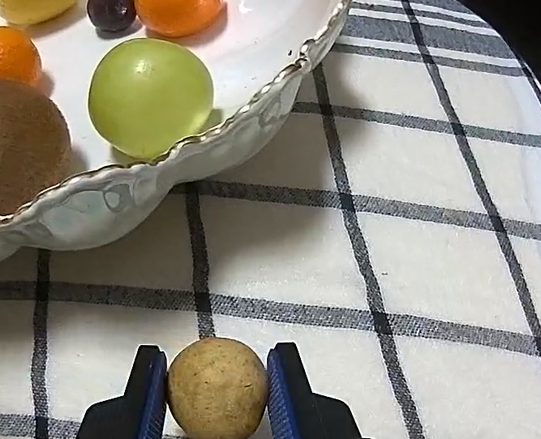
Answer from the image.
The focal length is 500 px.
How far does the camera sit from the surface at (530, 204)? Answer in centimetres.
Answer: 19.9
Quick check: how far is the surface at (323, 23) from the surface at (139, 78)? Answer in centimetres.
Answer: 7.3
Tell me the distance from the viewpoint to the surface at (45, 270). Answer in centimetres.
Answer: 18.0
